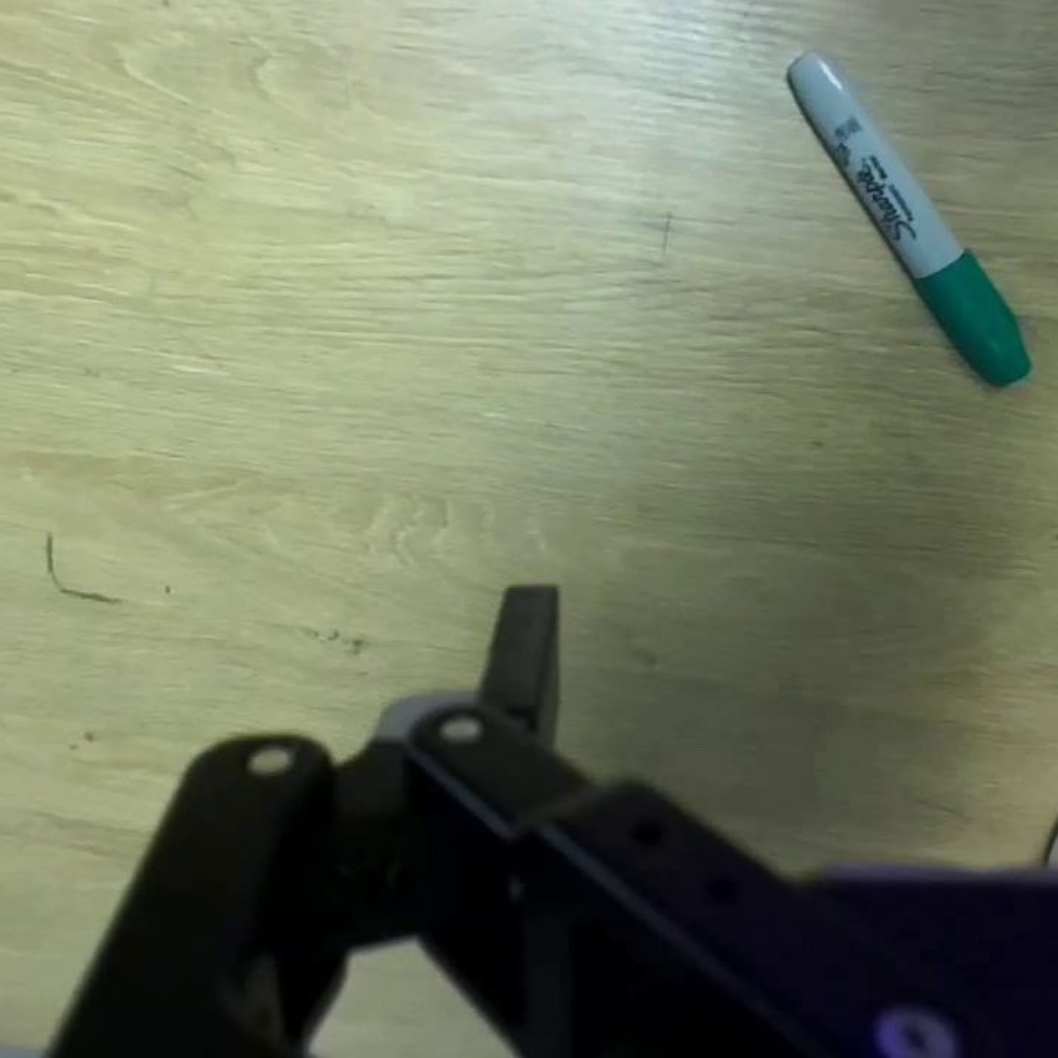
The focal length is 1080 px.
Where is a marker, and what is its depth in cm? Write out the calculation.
Pixel: (970, 310)
Edge pixels: (801, 57), (1016, 380)
Size in the image = √((1016 - 801)² + (380 - 57)²) = 388 px
Actual size ≈ 13.8 cm
Distance from the camera = focal length × actual size / size in the image = 1080 × 13.8 / 388 = 38.4 cm
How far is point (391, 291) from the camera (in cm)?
40.6
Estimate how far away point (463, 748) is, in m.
0.113
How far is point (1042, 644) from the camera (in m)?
0.444
